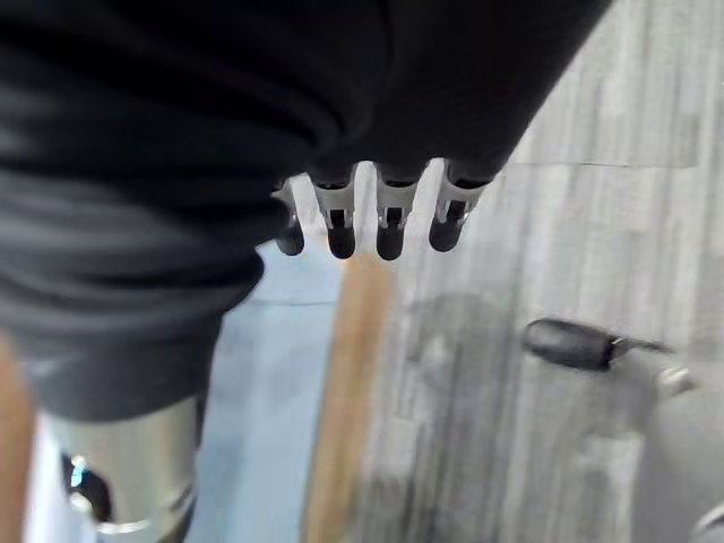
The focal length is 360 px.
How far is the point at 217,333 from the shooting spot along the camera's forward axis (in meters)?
0.10

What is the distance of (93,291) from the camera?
0.209 feet

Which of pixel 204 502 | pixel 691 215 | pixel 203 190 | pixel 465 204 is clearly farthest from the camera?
pixel 691 215

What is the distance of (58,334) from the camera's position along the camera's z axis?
6.6 centimetres

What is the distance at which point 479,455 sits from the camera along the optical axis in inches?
23.25

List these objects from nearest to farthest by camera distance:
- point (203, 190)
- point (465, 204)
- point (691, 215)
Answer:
point (203, 190)
point (465, 204)
point (691, 215)

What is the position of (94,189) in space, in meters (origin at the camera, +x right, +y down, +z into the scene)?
(-0.038, -0.015, 0.054)

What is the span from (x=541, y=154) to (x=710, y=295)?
1.070ft

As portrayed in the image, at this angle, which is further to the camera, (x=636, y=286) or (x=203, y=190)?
(x=636, y=286)

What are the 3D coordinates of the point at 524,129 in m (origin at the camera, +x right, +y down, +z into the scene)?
(0.043, -0.039, 0.087)

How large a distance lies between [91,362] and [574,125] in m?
0.75

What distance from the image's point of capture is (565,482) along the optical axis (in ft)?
1.80

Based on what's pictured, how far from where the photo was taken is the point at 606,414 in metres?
0.54

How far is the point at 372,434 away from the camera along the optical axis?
0.65 metres

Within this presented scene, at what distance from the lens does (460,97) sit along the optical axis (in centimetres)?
7.1

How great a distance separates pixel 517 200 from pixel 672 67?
0.31 metres

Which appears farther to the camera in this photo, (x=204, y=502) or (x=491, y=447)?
(x=491, y=447)

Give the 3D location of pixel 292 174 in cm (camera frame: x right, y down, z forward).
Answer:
(-1.1, -2.4, 7.5)

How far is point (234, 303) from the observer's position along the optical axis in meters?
0.08

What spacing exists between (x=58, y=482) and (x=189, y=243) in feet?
0.49

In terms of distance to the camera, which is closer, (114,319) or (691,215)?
(114,319)

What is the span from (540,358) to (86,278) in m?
0.64

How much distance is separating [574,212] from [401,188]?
1.879 feet
